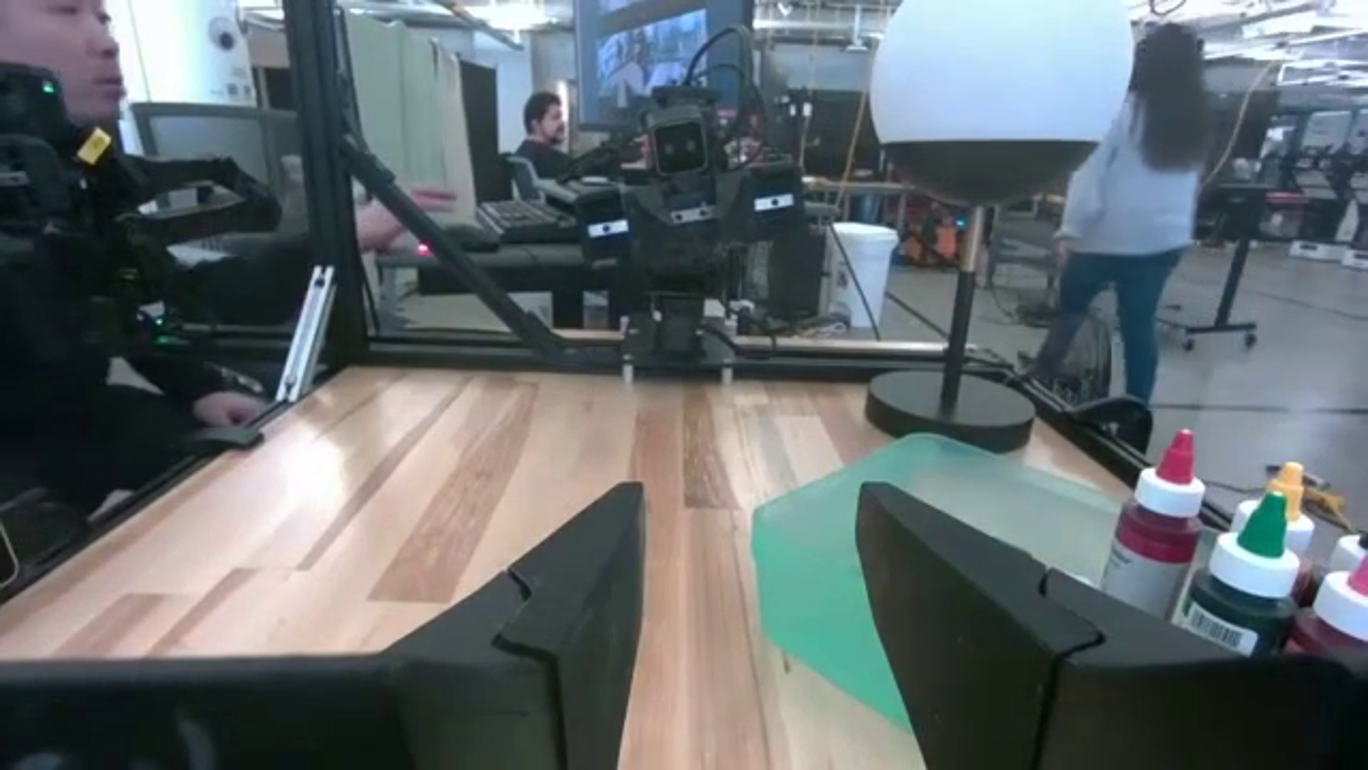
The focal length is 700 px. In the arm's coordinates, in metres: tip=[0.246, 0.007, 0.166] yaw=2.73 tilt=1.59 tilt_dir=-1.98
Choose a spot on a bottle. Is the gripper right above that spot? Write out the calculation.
Bottle: at (1157, 537)
Going straight down, the gripper lands: below the image
Error right in the image ≈ 0.232 m
Error up in the image ≈ 0.198 m
Image right, in the arm's axes = (cos(yaw), sin(yaw)) = (cos(2.73), sin(2.73)) = (-0.916, 0.400)
Image up, in the arm's axes = (-sin(yaw), cos(yaw)) = (-0.400, -0.916)
Move = error right × image right + error up × image up = 0.232 × (-0.916, 0.400) + 0.198 × (-0.400, -0.916) = (-0.292, -0.089) m
Goal = tip + move = (0.246, 0.007) + (-0.292, -0.089) = (-0.046, -0.082) m
Length of the move = √((-0.292)² + (-0.089)²) = 0.305 m
Lined up (within 0.02 m)? 0.305 ≥ 0.02, so no
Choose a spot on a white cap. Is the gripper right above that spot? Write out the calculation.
White cap: at (1262, 576)
Going straight down, the gripper lands: below the image
Error right in the image ≈ 0.227 m
Error up in the image ≈ 0.136 m
Image right, in the arm's axes = (cos(yaw), sin(yaw)) = (cos(2.73), sin(2.73)) = (-0.916, 0.400)
Image up, in the arm's axes = (-sin(yaw), cos(yaw)) = (-0.400, -0.916)
Move = error right × image right + error up × image up = 0.227 × (-0.916, 0.400) + 0.136 × (-0.400, -0.916) = (-0.262, -0.034) m
Goal = tip + move = (0.246, 0.007) + (-0.262, -0.034) = (-0.016, -0.027) m
Length of the move = √((-0.262)² + (-0.034)²) = 0.264 m
Lined up (within 0.02 m)? 0.264 ≥ 0.02, so no
